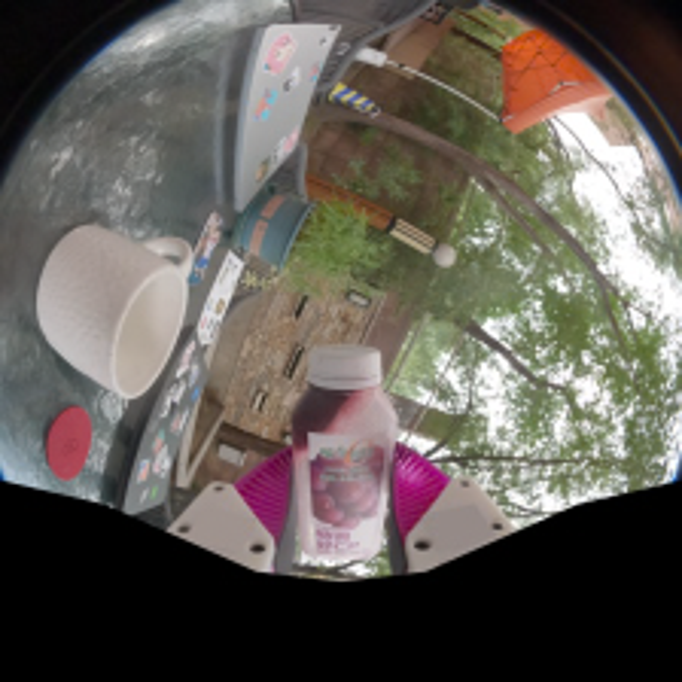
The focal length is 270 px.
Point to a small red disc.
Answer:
(71,442)

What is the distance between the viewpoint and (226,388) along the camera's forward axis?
129.11 inches

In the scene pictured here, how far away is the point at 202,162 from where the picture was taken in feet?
0.705

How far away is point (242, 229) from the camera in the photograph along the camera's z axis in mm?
433

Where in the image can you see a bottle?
(342, 458)

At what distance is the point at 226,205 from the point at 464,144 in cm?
316.9

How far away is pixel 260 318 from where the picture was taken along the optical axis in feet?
10.271

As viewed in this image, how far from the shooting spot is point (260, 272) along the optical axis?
0.508 metres

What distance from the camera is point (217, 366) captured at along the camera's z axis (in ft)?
10.500

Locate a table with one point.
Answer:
(108,175)

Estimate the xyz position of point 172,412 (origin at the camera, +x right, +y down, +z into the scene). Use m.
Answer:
(-0.304, 0.130, 0.389)

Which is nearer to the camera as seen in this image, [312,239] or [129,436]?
[129,436]

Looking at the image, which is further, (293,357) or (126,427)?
(293,357)

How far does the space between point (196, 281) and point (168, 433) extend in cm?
28.5

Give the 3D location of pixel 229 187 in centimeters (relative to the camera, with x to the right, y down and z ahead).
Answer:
(-16.3, -22.0, 31.4)

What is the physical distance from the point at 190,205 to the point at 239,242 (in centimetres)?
20.8

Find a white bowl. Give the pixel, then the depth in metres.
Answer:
(117, 299), 0.099 metres

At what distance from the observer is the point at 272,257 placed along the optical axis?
0.460 metres

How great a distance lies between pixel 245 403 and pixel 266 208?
131.09 inches

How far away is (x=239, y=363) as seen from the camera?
10.576 ft

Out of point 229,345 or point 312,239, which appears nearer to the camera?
point 312,239
